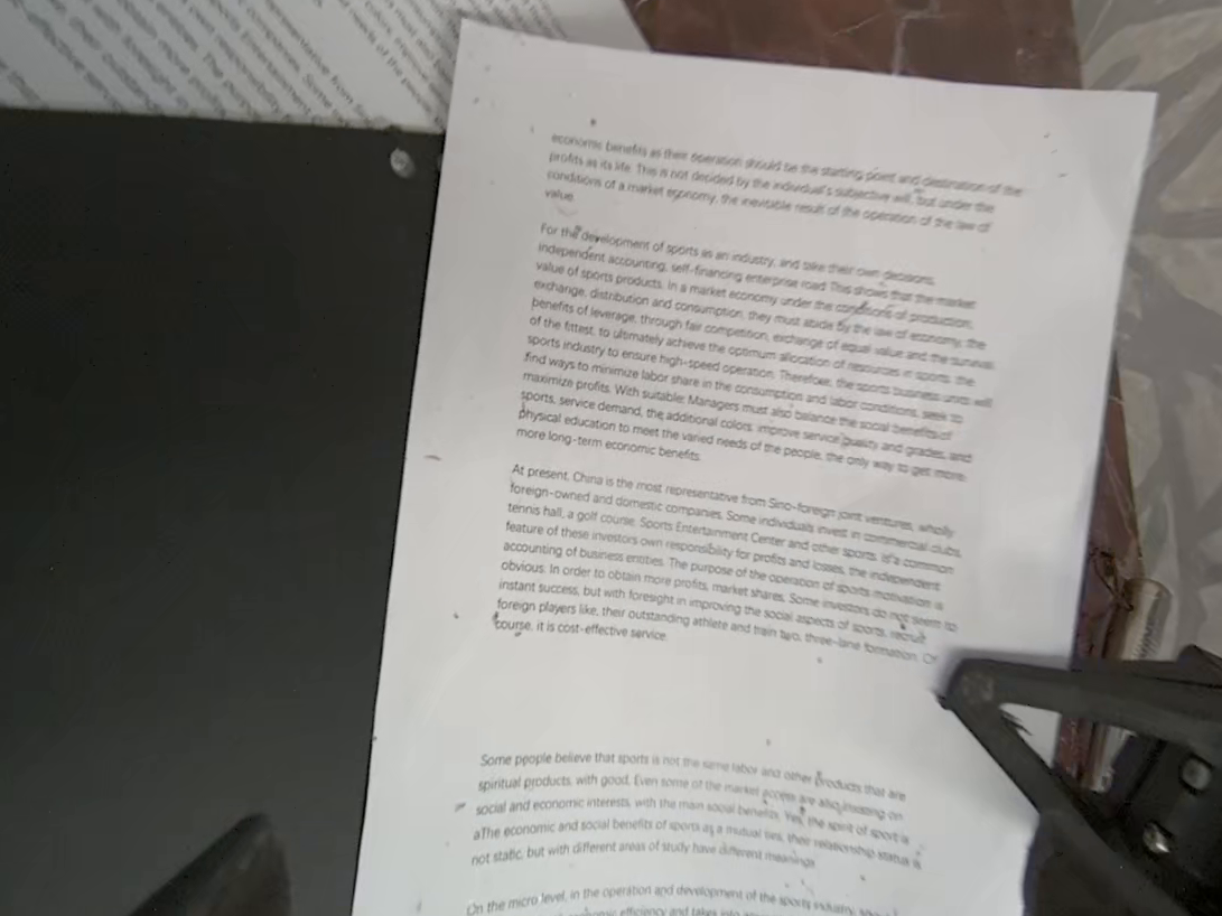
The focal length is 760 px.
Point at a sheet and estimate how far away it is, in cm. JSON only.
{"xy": [759, 386], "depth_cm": 23.8}
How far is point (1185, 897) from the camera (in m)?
0.194
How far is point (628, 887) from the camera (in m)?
0.237
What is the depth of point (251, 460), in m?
0.195
